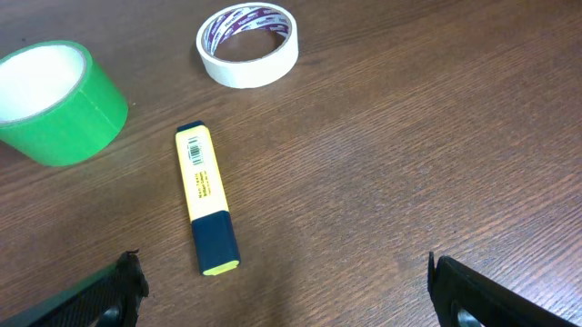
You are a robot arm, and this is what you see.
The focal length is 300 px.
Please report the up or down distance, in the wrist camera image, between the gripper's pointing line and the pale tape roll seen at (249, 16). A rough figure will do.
up by 0.08 m
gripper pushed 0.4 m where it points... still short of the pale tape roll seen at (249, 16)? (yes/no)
no
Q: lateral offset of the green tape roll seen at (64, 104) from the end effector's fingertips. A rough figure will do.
left by 0.15 m
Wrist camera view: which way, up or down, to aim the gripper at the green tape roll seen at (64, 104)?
up
